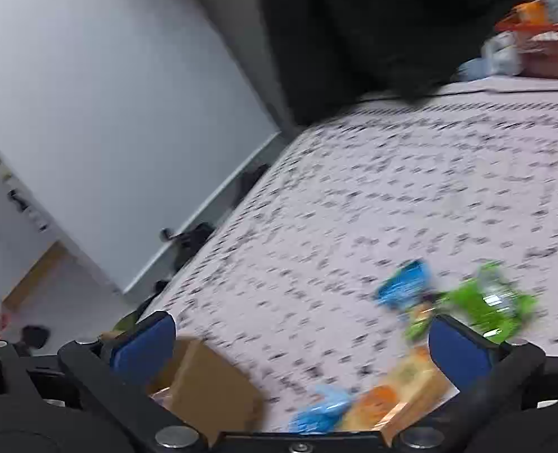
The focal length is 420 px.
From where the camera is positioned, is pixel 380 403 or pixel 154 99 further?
pixel 154 99

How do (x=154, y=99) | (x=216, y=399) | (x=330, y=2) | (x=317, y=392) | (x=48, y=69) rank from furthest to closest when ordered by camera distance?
(x=154, y=99)
(x=48, y=69)
(x=330, y=2)
(x=317, y=392)
(x=216, y=399)

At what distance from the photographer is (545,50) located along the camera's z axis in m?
0.410

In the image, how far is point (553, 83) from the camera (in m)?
0.395

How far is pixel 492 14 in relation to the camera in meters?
0.514

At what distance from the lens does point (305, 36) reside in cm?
53.1

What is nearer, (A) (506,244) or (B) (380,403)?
(B) (380,403)

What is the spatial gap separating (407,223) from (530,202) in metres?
0.120

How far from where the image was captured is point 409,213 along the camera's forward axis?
39.4 cm

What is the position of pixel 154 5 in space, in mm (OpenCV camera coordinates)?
(-458, -792, 1310)

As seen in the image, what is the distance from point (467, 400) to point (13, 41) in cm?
144.6

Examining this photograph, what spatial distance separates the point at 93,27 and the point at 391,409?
1418mm

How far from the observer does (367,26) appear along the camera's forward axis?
0.498 metres

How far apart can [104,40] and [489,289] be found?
1392 mm

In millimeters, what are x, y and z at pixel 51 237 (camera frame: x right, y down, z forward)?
(-1394, 73, 2292)

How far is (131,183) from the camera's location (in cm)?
138.4

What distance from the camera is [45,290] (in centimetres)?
204.4
